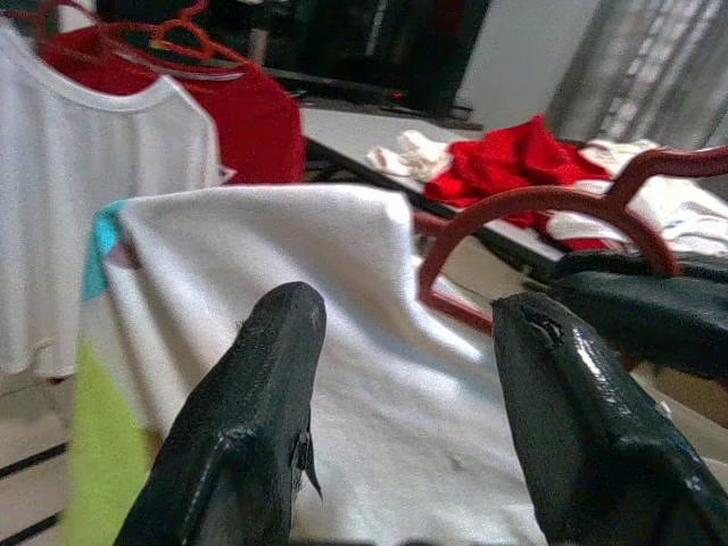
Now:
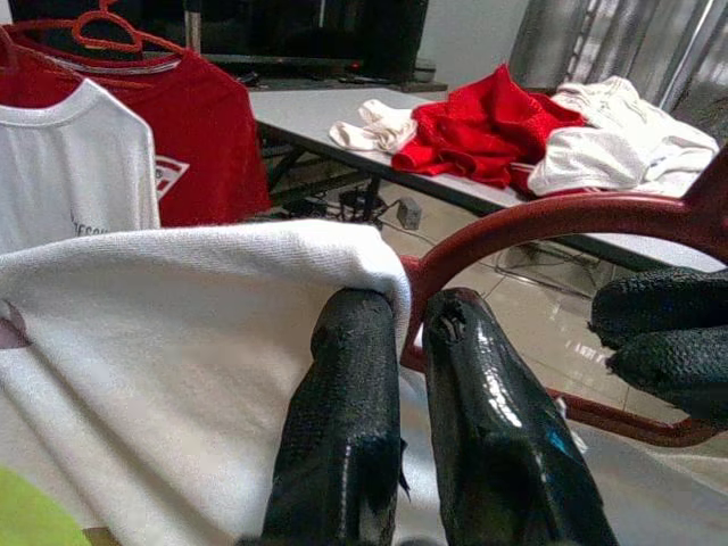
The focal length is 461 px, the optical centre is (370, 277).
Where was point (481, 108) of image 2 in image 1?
[514, 152]
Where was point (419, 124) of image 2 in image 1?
[454, 158]
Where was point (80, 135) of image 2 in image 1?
[152, 124]
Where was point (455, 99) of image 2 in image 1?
[490, 140]
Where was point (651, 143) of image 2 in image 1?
[670, 206]
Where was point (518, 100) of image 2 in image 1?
[548, 149]
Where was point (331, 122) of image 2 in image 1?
[371, 145]
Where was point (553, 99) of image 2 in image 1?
[582, 152]
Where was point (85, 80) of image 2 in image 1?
[162, 77]
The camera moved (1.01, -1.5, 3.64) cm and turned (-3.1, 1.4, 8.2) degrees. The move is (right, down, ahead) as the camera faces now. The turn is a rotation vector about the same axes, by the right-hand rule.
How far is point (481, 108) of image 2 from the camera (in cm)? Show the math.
Match in image 1: (514, 152)
Lens distortion: small
With the camera's turn undone = (514, 152) rotated by (3.1, -1.4, -8.2) degrees = (483, 107)
Disparity in x = 483 - 481 = 2 px, too small to triangulate
Depth by eye ~ 71.8 cm
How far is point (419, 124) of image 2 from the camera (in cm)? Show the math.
Match in image 1: (454, 158)
Lens distortion: small
With the camera's turn undone = (454, 158) rotated by (3.1, -1.4, -8.2) degrees = (424, 121)
Disparity in x = 424 - 419 = 5 px, too small to triangulate
Depth by eye ~ 71.6 cm
